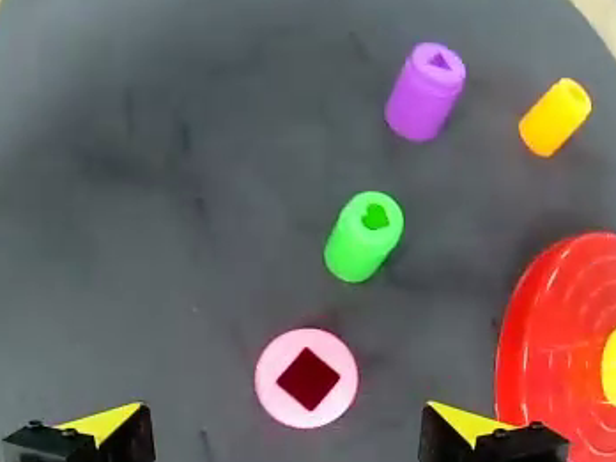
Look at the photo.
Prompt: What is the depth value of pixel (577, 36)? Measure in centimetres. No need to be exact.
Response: 27 cm

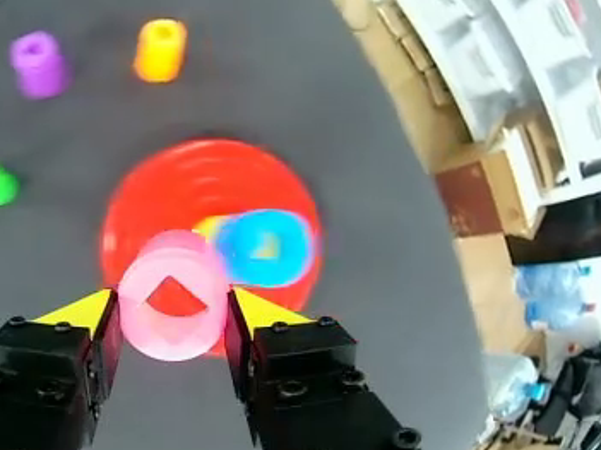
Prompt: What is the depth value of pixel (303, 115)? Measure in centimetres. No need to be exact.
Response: 33 cm

